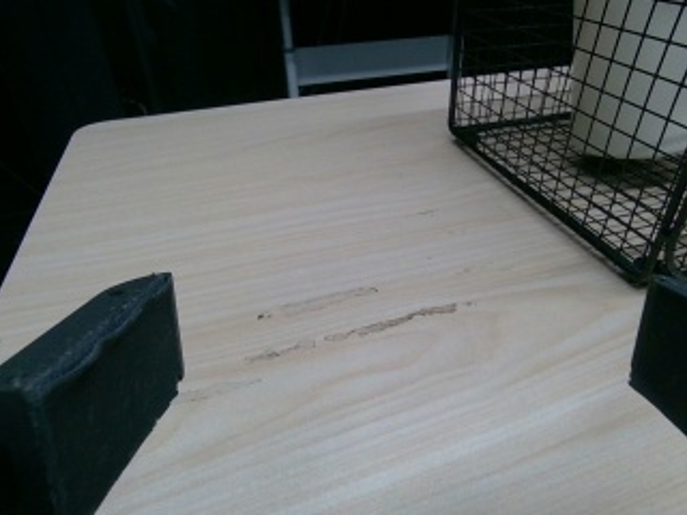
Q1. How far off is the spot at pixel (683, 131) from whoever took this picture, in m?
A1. I'd say 0.310 m.

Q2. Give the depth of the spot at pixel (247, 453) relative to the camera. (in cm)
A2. 16.7 cm or so.

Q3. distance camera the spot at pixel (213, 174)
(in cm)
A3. Its depth is about 36.3 cm.

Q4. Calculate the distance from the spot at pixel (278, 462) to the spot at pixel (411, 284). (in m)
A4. Around 0.111 m, point to point.

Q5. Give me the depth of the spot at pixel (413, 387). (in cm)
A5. I'd estimate 18.5 cm.

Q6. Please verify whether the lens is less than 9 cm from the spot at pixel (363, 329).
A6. No

